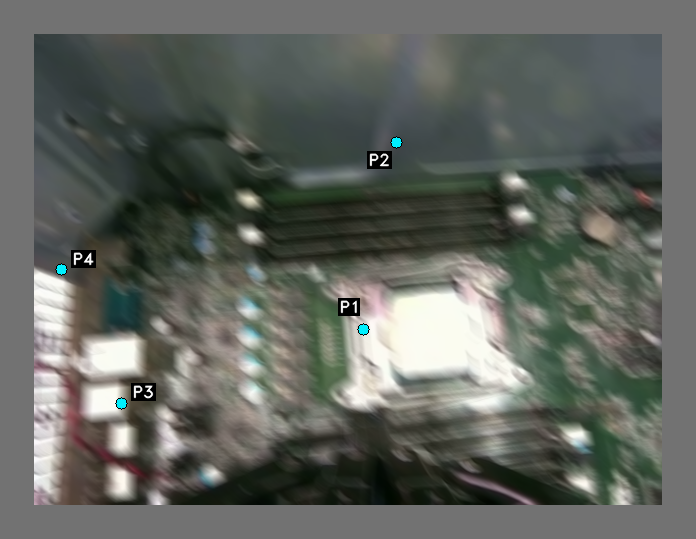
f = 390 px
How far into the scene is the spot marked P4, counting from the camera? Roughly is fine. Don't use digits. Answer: sixteen centimetres
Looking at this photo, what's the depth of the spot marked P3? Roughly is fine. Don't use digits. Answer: seventeen centimetres
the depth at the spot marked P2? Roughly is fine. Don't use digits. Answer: twenty centimetres
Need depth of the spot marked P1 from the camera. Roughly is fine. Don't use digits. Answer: twenty centimetres
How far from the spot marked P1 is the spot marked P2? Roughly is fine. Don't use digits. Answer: ten centimetres
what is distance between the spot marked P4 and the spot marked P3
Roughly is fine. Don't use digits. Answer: six centimetres
